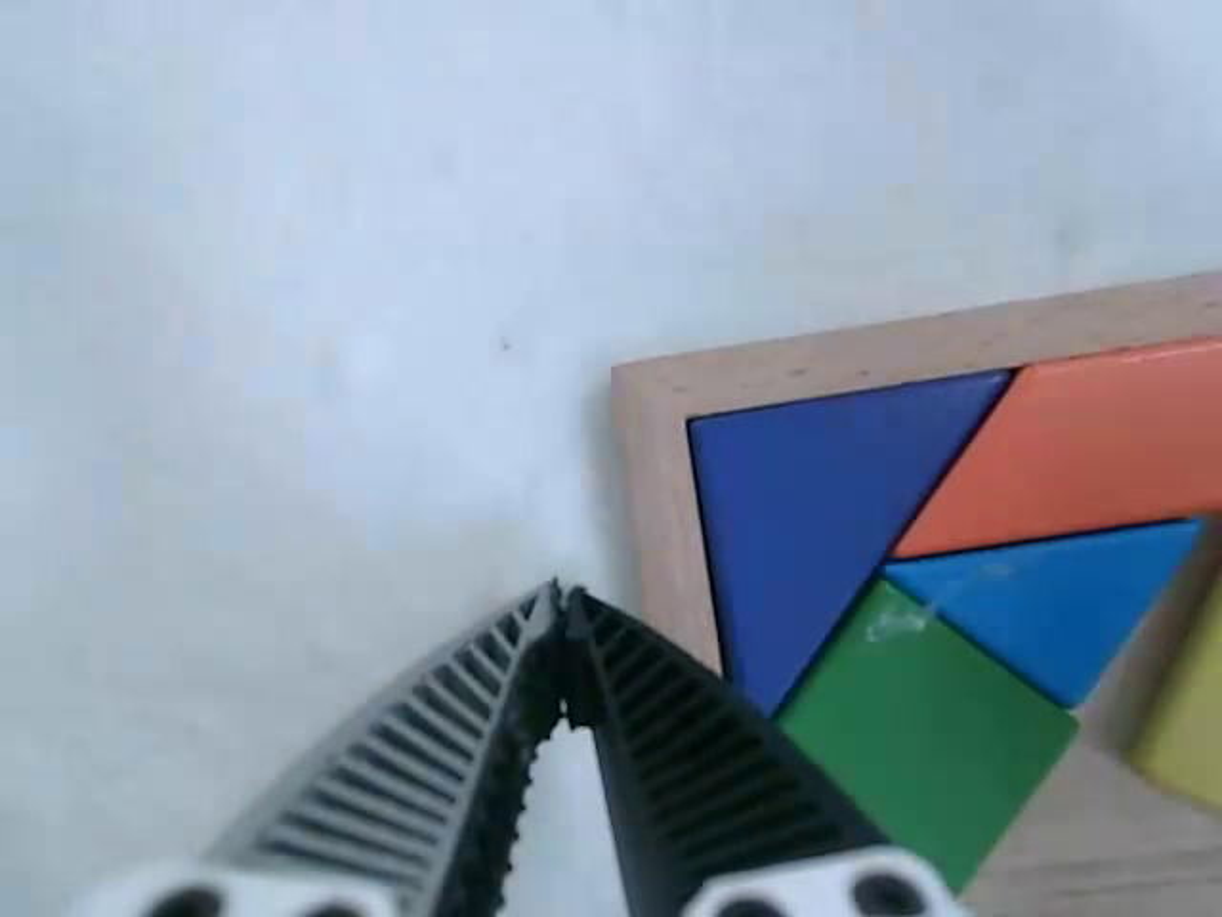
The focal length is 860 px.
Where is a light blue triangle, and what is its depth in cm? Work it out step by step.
Location: (1060, 597)
Edges: (1041, 544), (1064, 704)
Apparent size = √((1064 - 1041)² + (704 - 544)²) = 162 px
Real size ≈ 2.5 cm
Depth = focal length × real size / apparent size = 860 × 2.5 / 162 = 13.3 cm
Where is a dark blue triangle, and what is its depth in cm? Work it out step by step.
Location: (823, 503)
Edges: (710, 416), (890, 545)
Apparent size = √((890 - 710)² + (545 - 416)²) = 221 px
Real size ≈ 3.4 cm
Depth = focal length × real size / apparent size = 860 × 3.4 / 221 = 13.2 cm
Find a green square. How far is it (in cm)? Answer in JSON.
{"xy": [932, 732], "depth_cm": 13.3}
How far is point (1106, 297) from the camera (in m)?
0.138
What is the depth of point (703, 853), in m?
0.084
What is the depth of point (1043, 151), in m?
0.140
